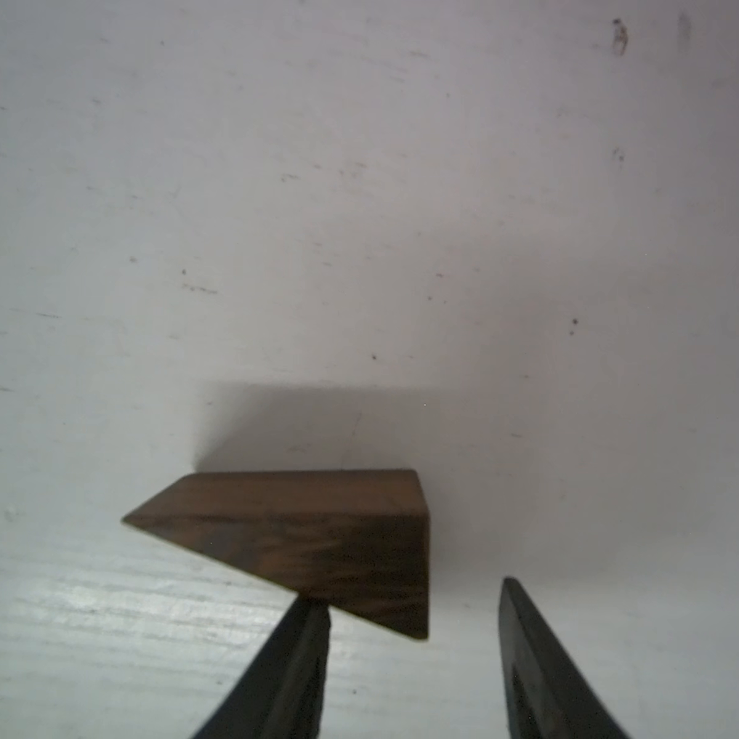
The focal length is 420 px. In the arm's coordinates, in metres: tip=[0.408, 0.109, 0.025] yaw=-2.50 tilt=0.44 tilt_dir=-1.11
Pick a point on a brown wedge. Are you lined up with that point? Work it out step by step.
Brown wedge: pixel (322, 537)
Spot straight below the gripper: (405, 603)
Gap right in the picture ≈ -0.017 m
Gap up in the picture ≈ 0.020 m
Picture right, in the arm's axes = (cos(yaw), sin(yaw)) = (cos(-2.50), sin(-2.50)) = (-0.801, -0.598)
Picture up, in the arm's axes = (-sin(yaw), cos(yaw)) = (0.598, -0.801)
Move = gap right × picture right + gap up × picture up = -0.017 × (-0.801, -0.598) + 0.020 × (0.598, -0.801) = (0.026, -0.006) m
New position = tip + move = (0.408, 0.109) + (0.026, -0.006) = (0.434, 0.103) m
Distance to move = √(0.026² + (-0.006)²) = 0.027 m
Lined up (within 0.02 m)? 0.027 ≥ 0.02, so no
